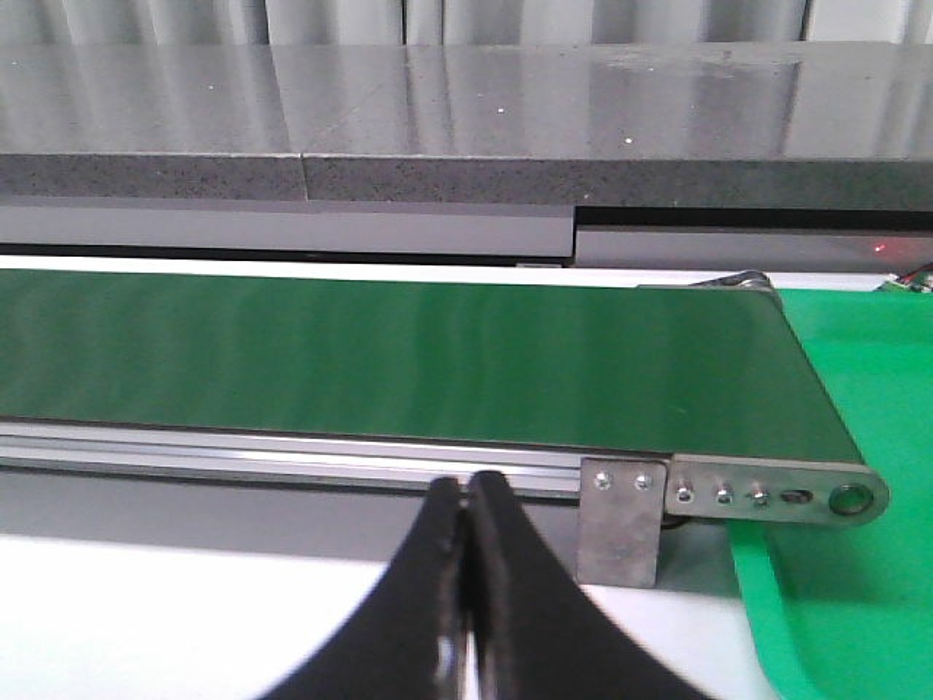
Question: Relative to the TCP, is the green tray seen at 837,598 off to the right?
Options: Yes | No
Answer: Yes

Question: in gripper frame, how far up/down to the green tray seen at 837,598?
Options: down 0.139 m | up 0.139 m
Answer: down 0.139 m

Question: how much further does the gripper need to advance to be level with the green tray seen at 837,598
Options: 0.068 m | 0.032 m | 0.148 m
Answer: 0.148 m

